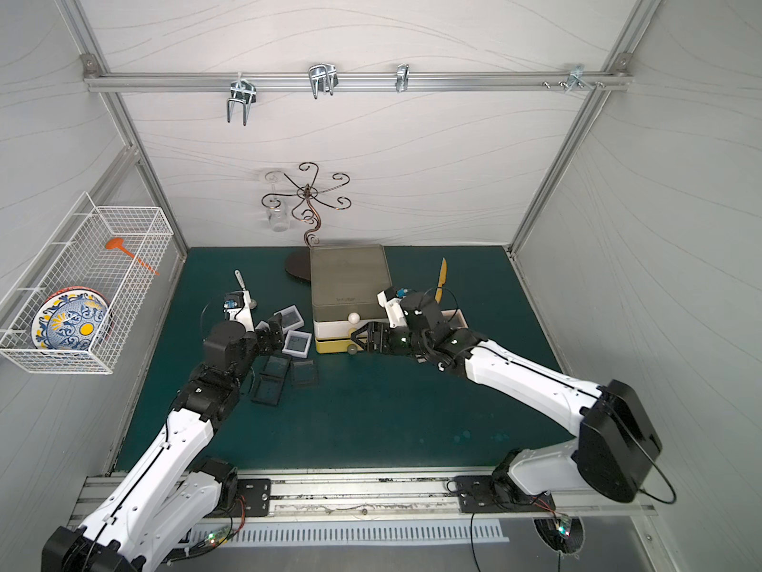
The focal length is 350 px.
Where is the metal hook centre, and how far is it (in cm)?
(322, 76), 78.2 cm
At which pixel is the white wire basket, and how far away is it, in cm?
(80, 307), 63.6 cm
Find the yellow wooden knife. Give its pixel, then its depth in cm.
(443, 266), 119.0 cm
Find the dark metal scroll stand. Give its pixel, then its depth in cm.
(304, 210), 86.0 cm
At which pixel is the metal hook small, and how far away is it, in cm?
(401, 83), 79.5 cm
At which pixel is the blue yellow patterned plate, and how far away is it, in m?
(76, 319), 0.639 m
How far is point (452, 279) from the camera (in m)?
1.16
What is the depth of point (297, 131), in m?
0.94
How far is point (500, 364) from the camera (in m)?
0.55
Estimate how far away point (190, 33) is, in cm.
77.4
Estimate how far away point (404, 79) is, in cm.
79.9
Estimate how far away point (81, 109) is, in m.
0.77
